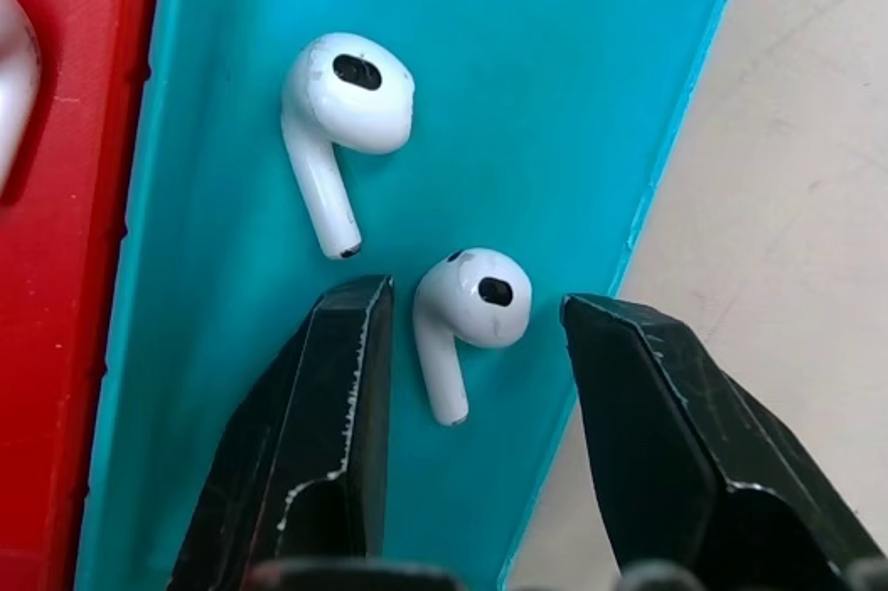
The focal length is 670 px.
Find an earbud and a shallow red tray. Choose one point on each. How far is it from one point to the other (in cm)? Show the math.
Earbud: at (349, 91), depth ≈ 8.5 cm
Shallow red tray: at (9, 287), depth ≈ 8.9 cm
Offset in the image plane ≈ 5.3 cm
Depth offset = 8.9 − 8.5 = 0.4 cm
Total distance = √(offset in the image plane² + depth offset²) = √(5.3² + 0.4²) = 5.3 cm
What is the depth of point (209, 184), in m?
0.091
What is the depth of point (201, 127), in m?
0.087
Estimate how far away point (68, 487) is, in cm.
8.9
